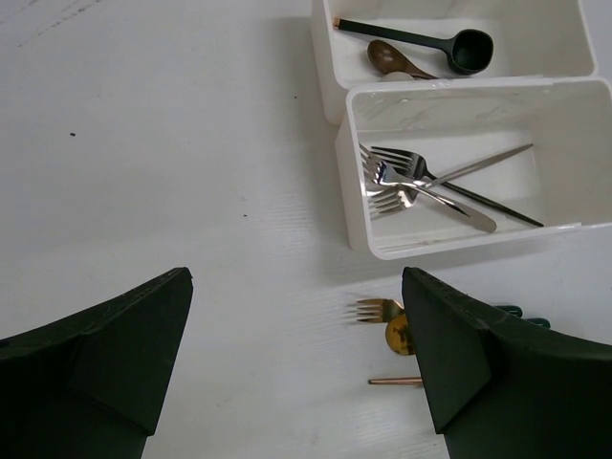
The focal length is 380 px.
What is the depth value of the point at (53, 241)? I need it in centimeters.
about 33.7 cm

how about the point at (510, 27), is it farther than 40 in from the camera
no

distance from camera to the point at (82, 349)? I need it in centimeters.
about 7.8 cm

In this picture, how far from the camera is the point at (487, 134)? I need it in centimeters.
about 42.4 cm

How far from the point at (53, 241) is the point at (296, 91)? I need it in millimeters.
about 278 mm

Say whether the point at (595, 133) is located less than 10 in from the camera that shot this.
no

